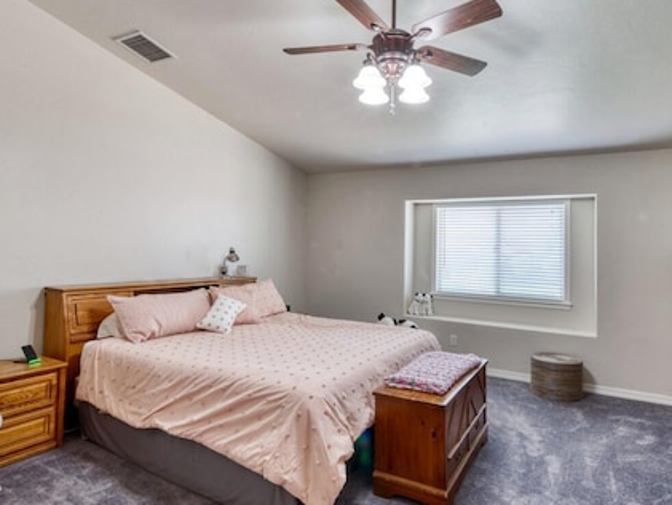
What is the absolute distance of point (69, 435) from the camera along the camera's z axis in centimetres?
298

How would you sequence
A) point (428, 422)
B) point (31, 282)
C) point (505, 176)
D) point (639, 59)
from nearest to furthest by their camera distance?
point (428, 422) → point (639, 59) → point (31, 282) → point (505, 176)

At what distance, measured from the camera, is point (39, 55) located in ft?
10.4

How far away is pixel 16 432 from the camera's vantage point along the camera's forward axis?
8.52 feet

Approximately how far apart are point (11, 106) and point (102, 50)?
840mm

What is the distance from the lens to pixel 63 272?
3.25 meters

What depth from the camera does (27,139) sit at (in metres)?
3.10

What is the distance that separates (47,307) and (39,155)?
108cm

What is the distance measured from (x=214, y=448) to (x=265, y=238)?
10.6 feet

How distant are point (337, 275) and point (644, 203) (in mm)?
3411

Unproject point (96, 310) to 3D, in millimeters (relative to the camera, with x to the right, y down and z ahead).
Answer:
(-1754, 450, 3159)

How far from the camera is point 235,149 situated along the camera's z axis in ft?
15.2

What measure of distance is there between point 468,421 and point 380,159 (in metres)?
3.12

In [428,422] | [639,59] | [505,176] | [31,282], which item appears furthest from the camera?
[505,176]

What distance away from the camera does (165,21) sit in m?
2.94

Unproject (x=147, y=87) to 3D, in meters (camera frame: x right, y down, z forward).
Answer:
(-1.60, -1.40, 3.80)

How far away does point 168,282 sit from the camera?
12.4 feet

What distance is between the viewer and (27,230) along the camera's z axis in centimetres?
308

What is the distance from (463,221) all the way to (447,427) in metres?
3.17

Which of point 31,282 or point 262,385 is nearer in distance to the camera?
point 262,385

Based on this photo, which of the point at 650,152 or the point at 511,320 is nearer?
the point at 650,152

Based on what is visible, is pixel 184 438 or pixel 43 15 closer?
pixel 184 438

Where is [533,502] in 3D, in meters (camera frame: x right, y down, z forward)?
(1.05, 1.33, 1.98)
